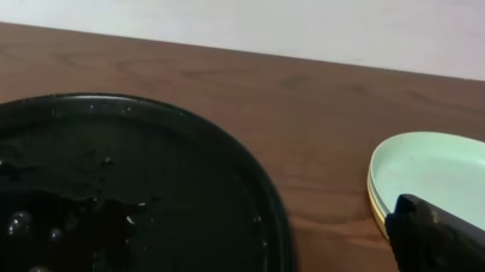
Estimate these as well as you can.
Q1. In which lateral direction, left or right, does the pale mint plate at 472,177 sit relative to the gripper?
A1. right

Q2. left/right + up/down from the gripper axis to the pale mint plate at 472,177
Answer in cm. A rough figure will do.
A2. 26 right, 15 down

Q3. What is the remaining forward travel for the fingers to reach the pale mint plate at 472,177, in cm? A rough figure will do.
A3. 22

